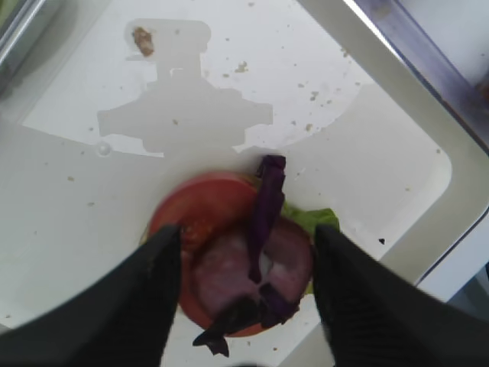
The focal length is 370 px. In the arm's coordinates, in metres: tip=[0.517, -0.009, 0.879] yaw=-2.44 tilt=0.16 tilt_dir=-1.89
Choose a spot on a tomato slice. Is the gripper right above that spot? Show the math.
Tomato slice: at (199, 210)
Where the gripper would land: (230, 194)
Offset right in the image ≈ -0.015 m
Offset up in the image ≈ -0.007 m
Image right, in the arm's axes = (cos(yaw), sin(yaw)) = (cos(-2.44), sin(-2.44)) = (-0.764, -0.645)
Image up, in the arm's axes = (-sin(yaw), cos(yaw)) = (0.645, -0.764)
Move = offset right × image right + offset up × image up = -0.015 × (-0.764, -0.645) + (-0.007) × (0.645, -0.764) = (0.007, 0.015) m
Goal = tip + move = (0.517, -0.009) + (0.007, 0.015) = (0.524, 0.006) m
Length of the move = √(0.007² + 0.015²) = 0.017 m
Lined up (within 0.02 m)? 0.017 < 0.02, so yes
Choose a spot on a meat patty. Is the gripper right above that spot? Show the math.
Meat patty: at (230, 267)
Where the gripper would land: (230, 194)
Offset right in the image ≈ -0.001 m
Offset up in the image ≈ -0.034 m
Image right, in the arm's axes = (cos(yaw), sin(yaw)) = (cos(-2.44), sin(-2.44)) = (-0.764, -0.645)
Image up, in the arm's axes = (-sin(yaw), cos(yaw)) = (0.645, -0.764)
Move = offset right × image right + offset up × image up = -0.001 × (-0.764, -0.645) + (-0.034) × (0.645, -0.764) = (-0.021, 0.027) m
Goal = tip + move = (0.517, -0.009) + (-0.021, 0.027) = (0.496, 0.018) m
Length of the move = √((-0.021)² + 0.027²) = 0.034 m
Lined up (within 0.02 m)? 0.034 ≥ 0.02, so no
